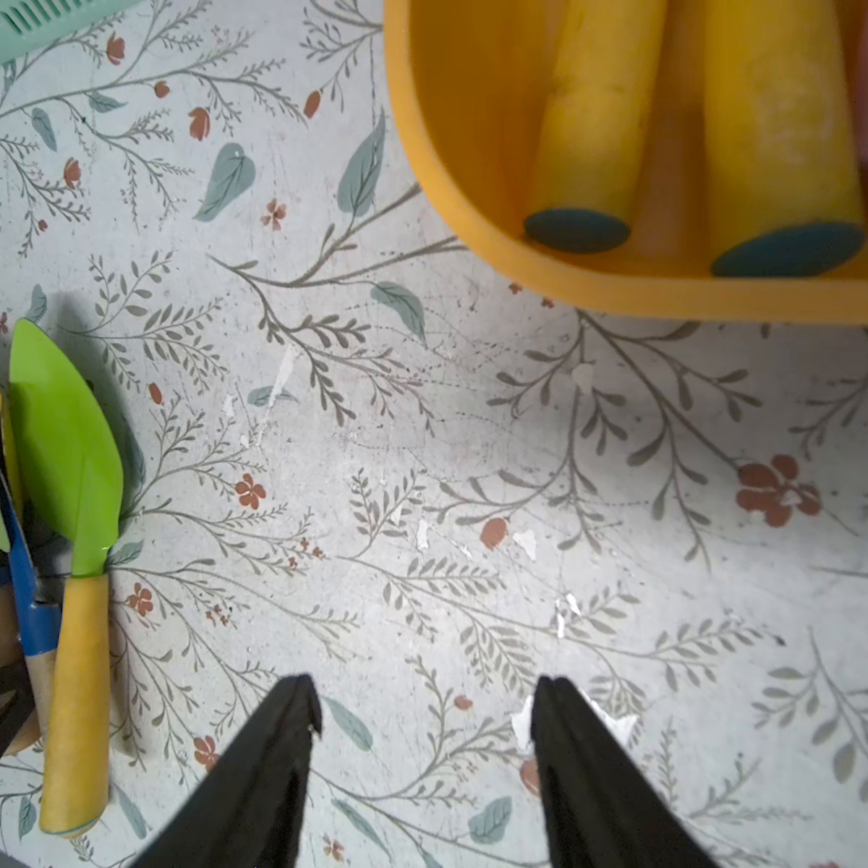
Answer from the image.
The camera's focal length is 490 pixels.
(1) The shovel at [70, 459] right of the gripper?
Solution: No
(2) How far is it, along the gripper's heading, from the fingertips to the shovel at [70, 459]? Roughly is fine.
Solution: 131 millimeters
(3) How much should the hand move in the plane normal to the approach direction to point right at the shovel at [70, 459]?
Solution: Left 167 millimeters and down 26 millimeters
